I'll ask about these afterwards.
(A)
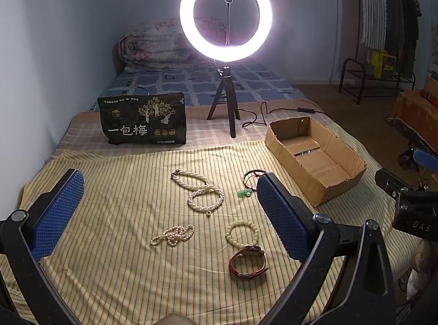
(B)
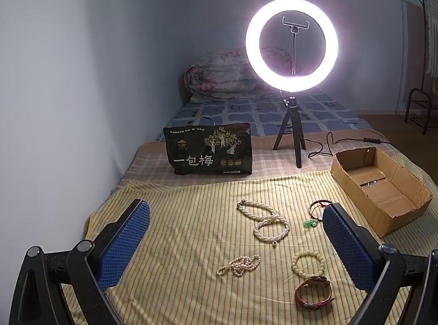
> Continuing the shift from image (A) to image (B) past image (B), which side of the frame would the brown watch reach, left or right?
Right.
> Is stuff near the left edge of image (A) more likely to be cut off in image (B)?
No.
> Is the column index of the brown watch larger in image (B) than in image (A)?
Yes.
